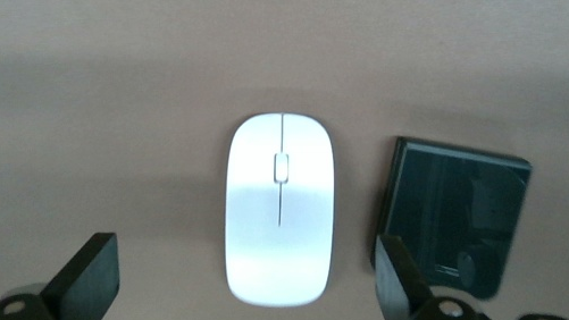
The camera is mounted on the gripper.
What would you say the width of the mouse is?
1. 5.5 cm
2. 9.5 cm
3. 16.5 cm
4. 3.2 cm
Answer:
1
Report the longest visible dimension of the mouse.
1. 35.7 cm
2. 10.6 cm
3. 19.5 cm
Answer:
2
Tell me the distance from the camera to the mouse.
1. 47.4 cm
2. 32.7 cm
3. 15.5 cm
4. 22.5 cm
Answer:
4
